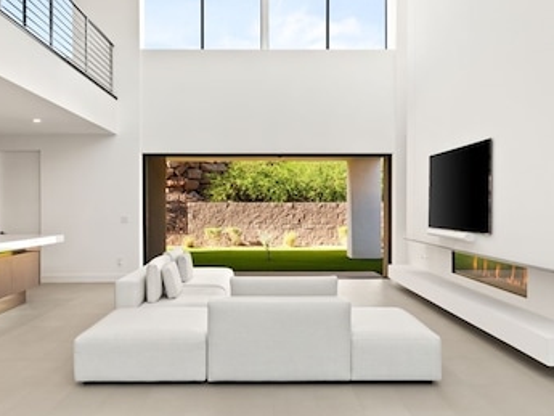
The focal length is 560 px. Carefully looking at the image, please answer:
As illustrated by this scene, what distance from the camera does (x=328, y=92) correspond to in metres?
10.6

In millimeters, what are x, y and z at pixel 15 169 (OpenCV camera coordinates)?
(-5091, -751, 10655)

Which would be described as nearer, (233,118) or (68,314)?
(68,314)

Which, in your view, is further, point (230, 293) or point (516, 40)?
point (230, 293)

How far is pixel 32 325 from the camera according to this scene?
21.9ft

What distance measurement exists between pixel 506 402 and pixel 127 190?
796 cm

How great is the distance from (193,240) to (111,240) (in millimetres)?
7185

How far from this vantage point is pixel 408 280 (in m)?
8.53

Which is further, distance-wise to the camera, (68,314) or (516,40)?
(68,314)

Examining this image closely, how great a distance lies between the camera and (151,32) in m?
10.8

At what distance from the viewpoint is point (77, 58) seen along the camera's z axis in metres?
9.97

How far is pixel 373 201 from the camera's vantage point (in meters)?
14.9

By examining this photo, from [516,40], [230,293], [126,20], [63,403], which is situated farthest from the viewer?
[126,20]

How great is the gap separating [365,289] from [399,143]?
2.90 m

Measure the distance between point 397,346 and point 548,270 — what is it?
5.18 ft

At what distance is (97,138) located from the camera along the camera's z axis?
10.4 metres

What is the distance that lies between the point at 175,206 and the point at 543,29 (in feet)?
46.4

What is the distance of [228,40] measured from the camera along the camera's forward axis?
1085 cm

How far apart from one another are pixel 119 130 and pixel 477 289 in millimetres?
6906

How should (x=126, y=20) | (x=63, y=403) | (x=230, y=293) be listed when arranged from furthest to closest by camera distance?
1. (x=126, y=20)
2. (x=230, y=293)
3. (x=63, y=403)

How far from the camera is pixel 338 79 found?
34.6 ft

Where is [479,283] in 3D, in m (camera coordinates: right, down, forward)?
(2.50, 0.93, 6.95)

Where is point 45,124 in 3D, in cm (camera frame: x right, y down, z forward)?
(-380, -137, 900)
